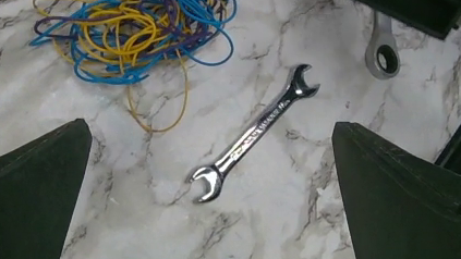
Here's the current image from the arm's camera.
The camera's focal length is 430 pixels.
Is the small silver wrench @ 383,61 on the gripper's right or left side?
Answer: right
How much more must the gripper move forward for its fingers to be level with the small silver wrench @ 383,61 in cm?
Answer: roughly 20 cm
